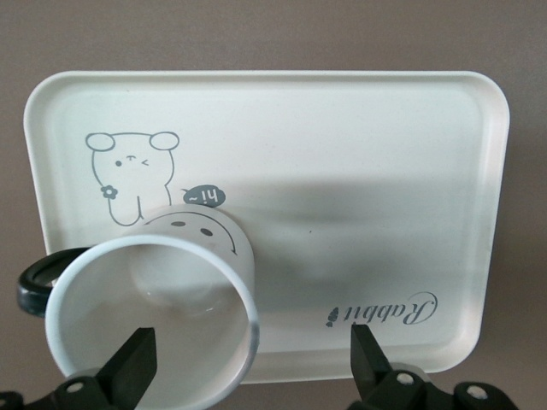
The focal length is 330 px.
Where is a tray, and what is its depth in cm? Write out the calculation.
Location: (357, 178)
Opposite edges: (266, 72), (266, 381)
Span in the image = 381 - 72 = 309 px
Real span ≈ 22.2 cm
Distance = focal length · real span / span in the image = 330 · 22.2 / 309 = 23.7 cm
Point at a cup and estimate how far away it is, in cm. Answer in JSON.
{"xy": [175, 277], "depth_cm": 23.4}
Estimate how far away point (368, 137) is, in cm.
22.3
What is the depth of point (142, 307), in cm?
21.9
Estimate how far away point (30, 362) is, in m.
0.247
